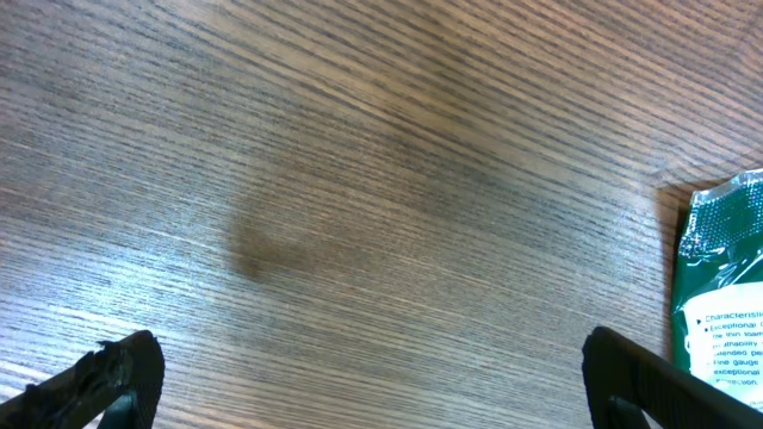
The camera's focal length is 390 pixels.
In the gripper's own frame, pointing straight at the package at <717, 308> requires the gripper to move down.
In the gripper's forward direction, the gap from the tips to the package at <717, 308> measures 42 mm.
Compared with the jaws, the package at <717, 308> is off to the right.
